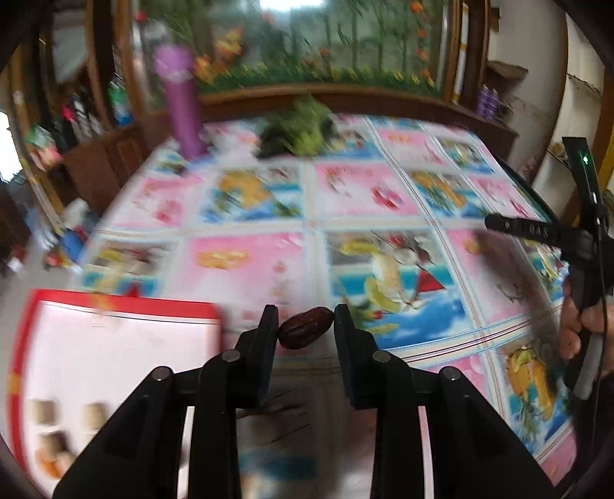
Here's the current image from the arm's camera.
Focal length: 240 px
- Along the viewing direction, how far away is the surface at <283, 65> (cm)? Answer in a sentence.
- The photo places the surface at <283, 65> at a depth of 92.4 cm.
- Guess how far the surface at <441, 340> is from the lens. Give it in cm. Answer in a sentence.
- From the lens, the surface at <441, 340> is about 16.1 cm away.
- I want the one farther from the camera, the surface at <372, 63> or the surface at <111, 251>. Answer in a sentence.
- Of the surface at <372, 63> and the surface at <111, 251>, the one farther from the camera is the surface at <372, 63>.
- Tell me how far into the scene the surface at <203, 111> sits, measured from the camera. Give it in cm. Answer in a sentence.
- As far as I can tell, the surface at <203, 111> is 95.4 cm from the camera.
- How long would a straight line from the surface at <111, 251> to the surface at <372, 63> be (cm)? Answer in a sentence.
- Between the surface at <111, 251> and the surface at <372, 63>, the distance is 138.5 cm.
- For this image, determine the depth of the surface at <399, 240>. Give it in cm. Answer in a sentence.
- Along the camera's viewing axis, the surface at <399, 240> is 23.4 cm out.
